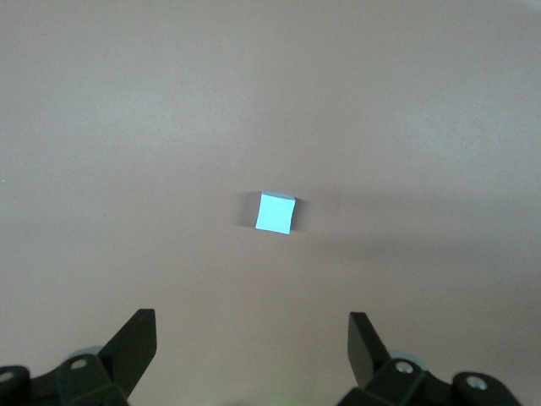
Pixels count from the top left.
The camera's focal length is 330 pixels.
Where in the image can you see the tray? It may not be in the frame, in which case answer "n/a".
n/a
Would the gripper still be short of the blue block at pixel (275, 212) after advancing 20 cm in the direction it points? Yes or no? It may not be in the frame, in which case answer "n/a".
yes
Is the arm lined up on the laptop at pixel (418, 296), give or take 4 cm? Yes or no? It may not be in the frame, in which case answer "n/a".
n/a
